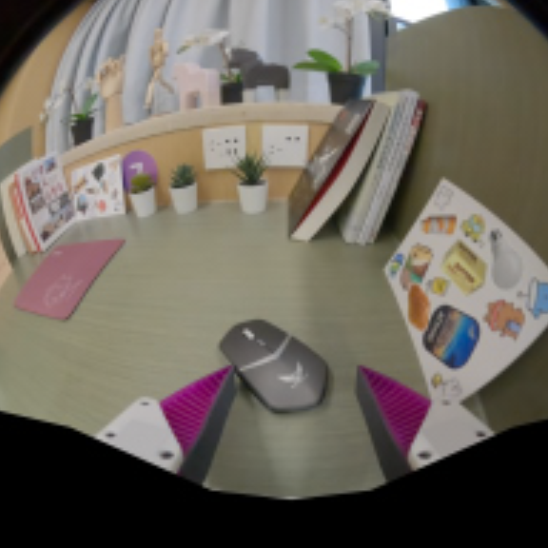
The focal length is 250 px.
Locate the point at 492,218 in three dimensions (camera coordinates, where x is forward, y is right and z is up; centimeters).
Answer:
(15.3, 19.3, 5.0)

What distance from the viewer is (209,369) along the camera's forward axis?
0.211 meters

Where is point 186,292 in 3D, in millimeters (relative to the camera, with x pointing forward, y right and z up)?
(296, -108, -23)

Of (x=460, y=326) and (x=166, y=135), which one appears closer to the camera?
(x=460, y=326)

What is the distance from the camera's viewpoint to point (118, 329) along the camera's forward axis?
0.806 feet

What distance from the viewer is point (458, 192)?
0.203 m

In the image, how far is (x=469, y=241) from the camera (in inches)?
7.06

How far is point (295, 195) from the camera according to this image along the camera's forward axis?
0.457 m

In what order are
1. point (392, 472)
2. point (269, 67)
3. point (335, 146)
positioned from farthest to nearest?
point (269, 67) → point (335, 146) → point (392, 472)

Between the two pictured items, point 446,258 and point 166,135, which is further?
point 166,135

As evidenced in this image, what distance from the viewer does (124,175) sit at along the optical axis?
489 mm

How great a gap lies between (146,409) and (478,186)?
0.310m

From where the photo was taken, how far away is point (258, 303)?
27.7 cm

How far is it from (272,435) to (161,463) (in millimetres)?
126

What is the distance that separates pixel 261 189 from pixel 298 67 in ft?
0.968

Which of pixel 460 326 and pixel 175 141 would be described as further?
pixel 175 141

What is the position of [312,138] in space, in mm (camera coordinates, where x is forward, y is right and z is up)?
(436, 72, 266)

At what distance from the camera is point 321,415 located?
0.570 ft

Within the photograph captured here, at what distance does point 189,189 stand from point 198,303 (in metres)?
0.283

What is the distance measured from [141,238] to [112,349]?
25.2 cm

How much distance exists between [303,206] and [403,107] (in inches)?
8.45

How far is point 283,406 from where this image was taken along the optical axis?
6.56 inches

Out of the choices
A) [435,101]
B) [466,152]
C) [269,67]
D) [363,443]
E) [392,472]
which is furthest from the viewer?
[269,67]
